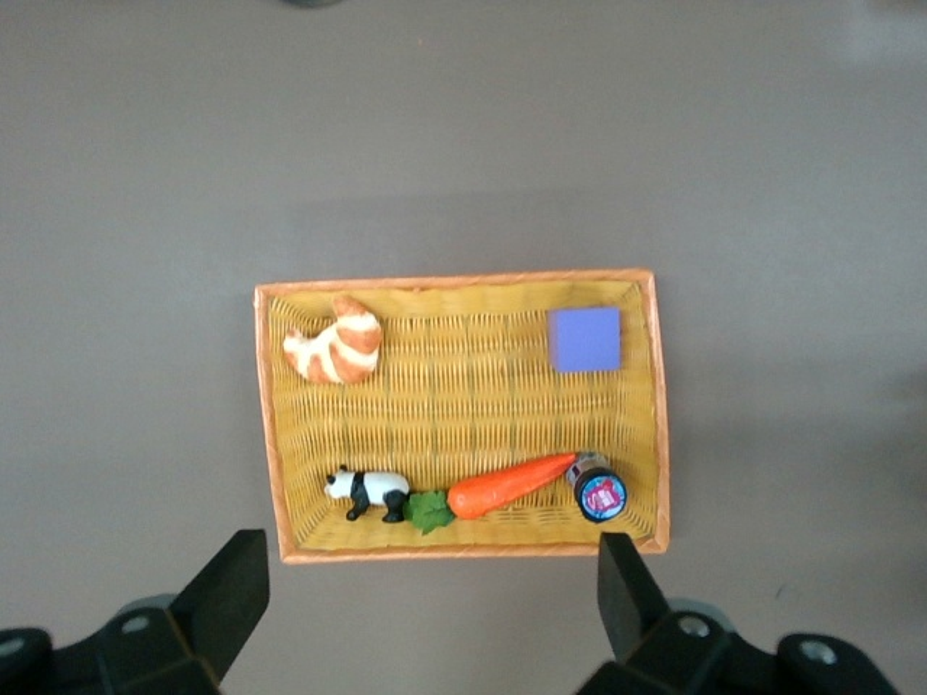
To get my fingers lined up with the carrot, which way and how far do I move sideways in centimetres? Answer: 2.7 cm right, more or less.
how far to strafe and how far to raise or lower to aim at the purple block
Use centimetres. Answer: Move 12.3 cm right and 4.5 cm up.
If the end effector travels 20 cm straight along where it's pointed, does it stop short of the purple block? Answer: yes
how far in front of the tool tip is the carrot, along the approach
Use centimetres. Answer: 41.4 cm in the pointing direction.
